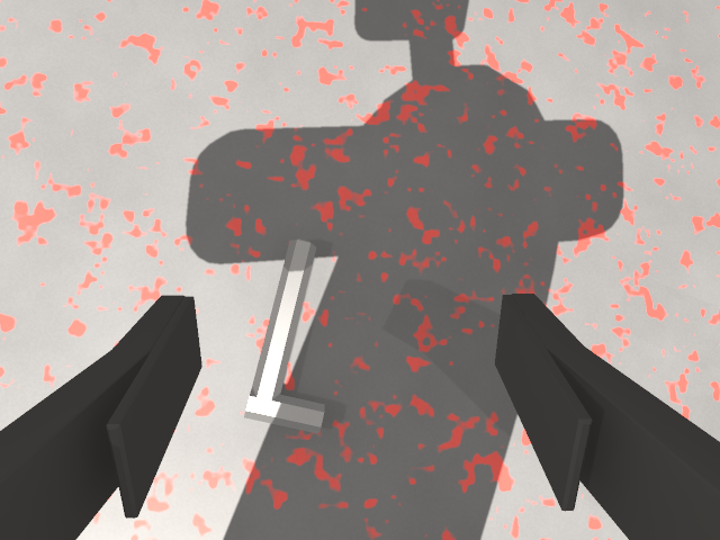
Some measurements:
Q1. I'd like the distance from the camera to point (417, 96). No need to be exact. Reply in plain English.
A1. The picture puts point (417, 96) at a depth of 8 inches.

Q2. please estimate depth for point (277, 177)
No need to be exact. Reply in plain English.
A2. Along the camera's viewing axis, point (277, 177) is 7 inches out.

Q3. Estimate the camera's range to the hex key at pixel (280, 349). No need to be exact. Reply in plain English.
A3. The hex key at pixel (280, 349) has a depth from the camera of 7 inches.

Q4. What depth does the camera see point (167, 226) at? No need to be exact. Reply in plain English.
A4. The distance between the lens and point (167, 226) is 7 inches.

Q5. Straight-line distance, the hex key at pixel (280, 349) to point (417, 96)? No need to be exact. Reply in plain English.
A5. As the crow flies, the hex key at pixel (280, 349) to point (417, 96) is 4 inches.

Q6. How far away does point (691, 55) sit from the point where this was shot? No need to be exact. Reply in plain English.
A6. The camera sees point (691, 55) at a depth of 9 inches.

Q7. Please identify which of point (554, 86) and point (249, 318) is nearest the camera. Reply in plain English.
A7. In the comparison between point (554, 86) and point (249, 318), the closer to the camera is point (249, 318).

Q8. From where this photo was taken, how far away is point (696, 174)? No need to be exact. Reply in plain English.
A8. The range from the camera to point (696, 174) is 9 inches.

